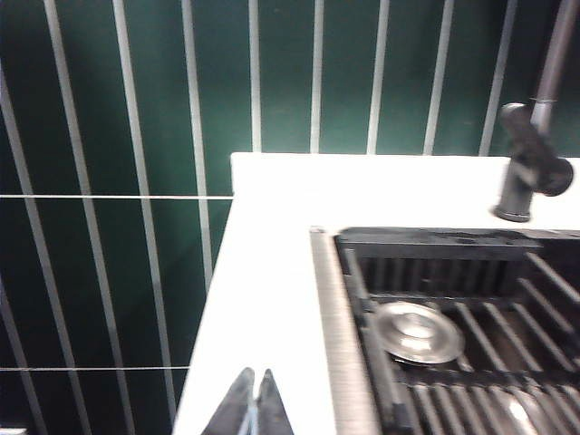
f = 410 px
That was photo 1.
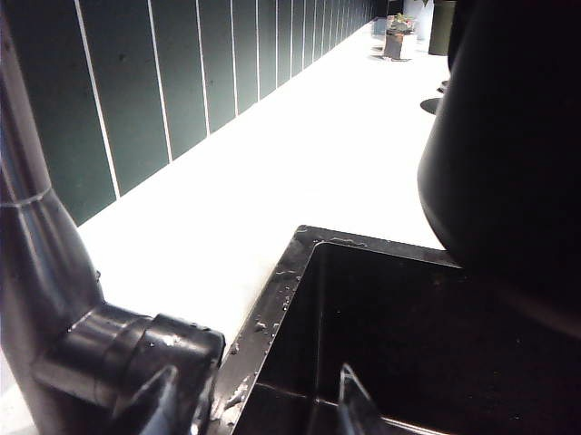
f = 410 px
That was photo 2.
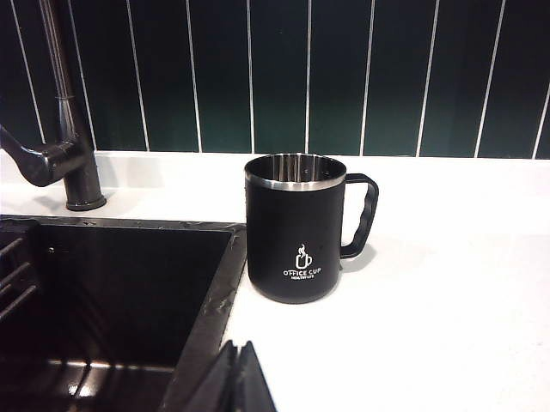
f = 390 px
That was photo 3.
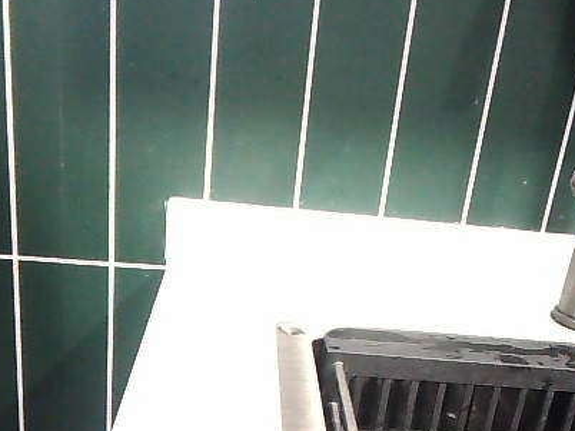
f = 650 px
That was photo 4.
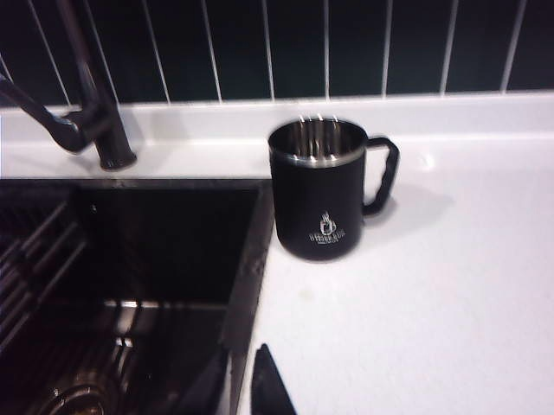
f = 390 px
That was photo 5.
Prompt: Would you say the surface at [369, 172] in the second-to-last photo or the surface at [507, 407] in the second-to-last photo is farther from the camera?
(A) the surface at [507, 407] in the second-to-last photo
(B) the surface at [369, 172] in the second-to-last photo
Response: (B) the surface at [369, 172] in the second-to-last photo

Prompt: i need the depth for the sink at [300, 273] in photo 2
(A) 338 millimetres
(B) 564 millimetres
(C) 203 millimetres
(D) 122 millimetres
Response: (A) 338 millimetres

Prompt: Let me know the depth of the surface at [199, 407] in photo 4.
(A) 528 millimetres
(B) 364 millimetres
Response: (B) 364 millimetres

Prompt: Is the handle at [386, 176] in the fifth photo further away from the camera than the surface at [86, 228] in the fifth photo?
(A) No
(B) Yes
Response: (A) No

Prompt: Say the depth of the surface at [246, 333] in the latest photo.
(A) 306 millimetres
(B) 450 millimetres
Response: (A) 306 millimetres

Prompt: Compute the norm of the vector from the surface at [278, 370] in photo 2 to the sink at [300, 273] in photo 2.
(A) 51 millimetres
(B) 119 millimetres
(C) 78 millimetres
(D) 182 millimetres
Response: (C) 78 millimetres

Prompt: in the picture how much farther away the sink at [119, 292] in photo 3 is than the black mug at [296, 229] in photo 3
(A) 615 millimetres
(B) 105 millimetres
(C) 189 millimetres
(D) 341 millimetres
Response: (C) 189 millimetres

